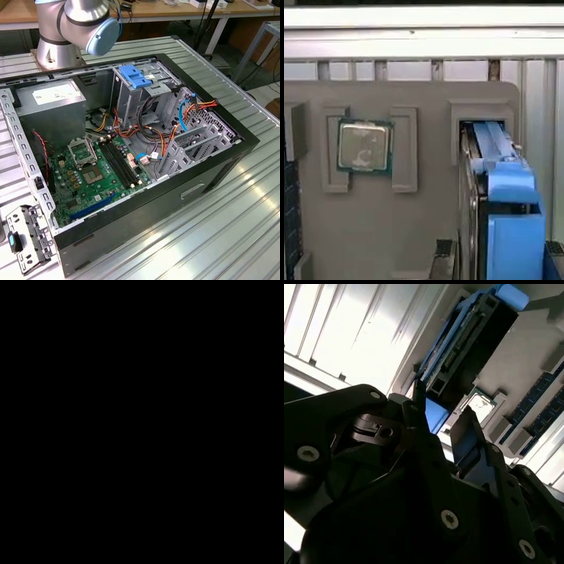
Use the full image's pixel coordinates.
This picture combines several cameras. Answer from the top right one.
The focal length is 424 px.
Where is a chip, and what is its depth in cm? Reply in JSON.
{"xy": [365, 145], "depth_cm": 28.5}
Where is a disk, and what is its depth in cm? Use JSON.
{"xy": [504, 207], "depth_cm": 15.2}
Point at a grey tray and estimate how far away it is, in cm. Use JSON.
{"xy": [365, 239], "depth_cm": 30.9}
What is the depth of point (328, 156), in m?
0.288
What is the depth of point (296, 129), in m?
0.276
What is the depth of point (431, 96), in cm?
29.4
